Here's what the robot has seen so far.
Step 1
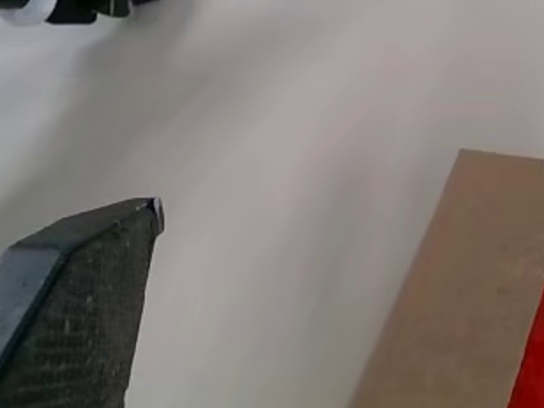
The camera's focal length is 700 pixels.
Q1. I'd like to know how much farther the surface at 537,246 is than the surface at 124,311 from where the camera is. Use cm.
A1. Roughly 9.0 cm

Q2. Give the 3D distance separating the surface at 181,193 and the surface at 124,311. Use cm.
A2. Roughly 24.8 cm

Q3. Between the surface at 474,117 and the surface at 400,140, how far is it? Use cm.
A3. Roughly 3.5 cm

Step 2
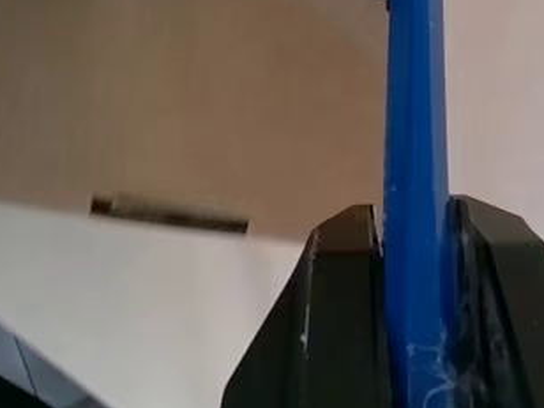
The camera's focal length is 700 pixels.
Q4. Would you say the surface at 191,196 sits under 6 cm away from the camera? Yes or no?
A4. No

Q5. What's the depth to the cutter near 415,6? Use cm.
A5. Roughly 8.3 cm

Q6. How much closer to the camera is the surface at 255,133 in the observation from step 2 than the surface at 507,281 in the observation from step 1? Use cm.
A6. 3.0 cm

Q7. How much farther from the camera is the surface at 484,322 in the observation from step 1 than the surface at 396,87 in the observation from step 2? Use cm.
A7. 9.0 cm

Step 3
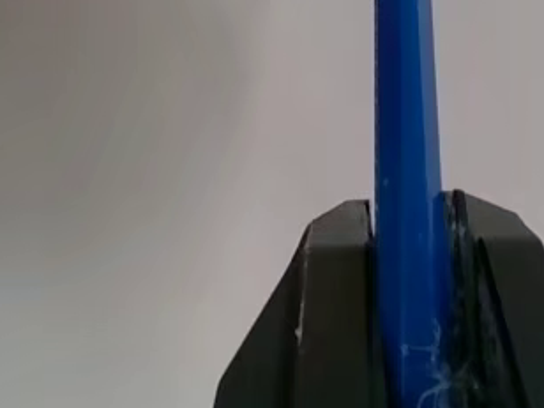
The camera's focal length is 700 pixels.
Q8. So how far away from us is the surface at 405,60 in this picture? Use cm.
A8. Roughly 8.0 cm

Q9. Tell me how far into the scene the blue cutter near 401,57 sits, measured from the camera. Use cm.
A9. Roughly 8.0 cm

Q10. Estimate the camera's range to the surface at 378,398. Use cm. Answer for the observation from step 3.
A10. Roughly 6.2 cm

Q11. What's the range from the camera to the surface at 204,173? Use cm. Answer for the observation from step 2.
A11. Roughly 15.0 cm

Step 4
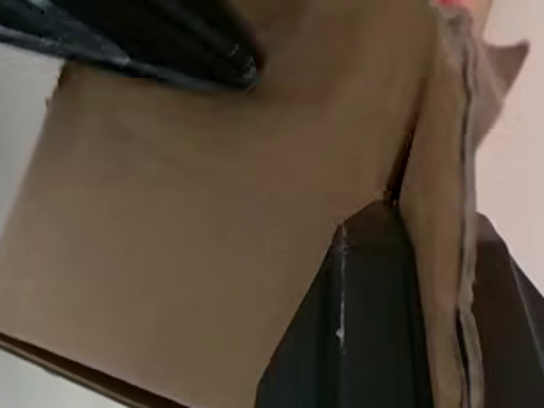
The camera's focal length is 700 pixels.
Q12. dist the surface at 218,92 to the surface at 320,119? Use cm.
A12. Roughly 1.7 cm

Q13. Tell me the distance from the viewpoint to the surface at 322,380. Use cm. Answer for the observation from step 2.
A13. Roughly 6.2 cm

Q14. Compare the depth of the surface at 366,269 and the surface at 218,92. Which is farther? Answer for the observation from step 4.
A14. The surface at 218,92

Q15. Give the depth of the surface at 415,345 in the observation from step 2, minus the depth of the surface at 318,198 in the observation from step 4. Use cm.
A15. -3.8 cm

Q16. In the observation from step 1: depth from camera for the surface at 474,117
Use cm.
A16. Roughly 30.7 cm

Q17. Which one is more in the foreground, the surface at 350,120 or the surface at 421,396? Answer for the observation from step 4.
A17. The surface at 421,396

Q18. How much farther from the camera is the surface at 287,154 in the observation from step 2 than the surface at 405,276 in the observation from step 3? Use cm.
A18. 7.6 cm

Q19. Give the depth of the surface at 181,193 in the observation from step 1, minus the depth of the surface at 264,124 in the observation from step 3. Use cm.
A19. 14.4 cm

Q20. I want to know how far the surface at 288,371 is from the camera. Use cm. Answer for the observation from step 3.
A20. Roughly 6.5 cm

